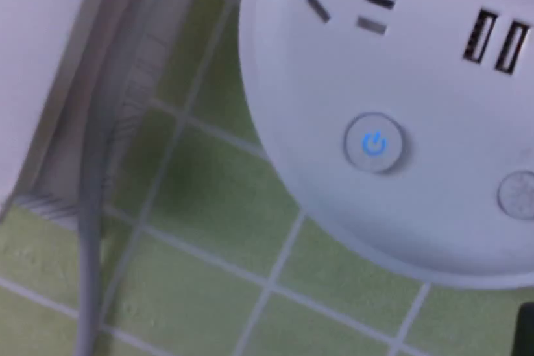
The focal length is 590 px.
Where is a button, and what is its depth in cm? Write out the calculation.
Pixel: (373, 133)
Opposite edges: (374, 113), (374, 172)
Size in pixels = 172 - 113 = 59 px
Actual size ≈ 1.5 cm
Distance = focal length × actual size / size in pixels = 590 × 1.5 / 59 = 15.0 cm
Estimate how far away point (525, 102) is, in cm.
15.2
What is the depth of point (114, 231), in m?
0.19
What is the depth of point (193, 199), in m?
0.19
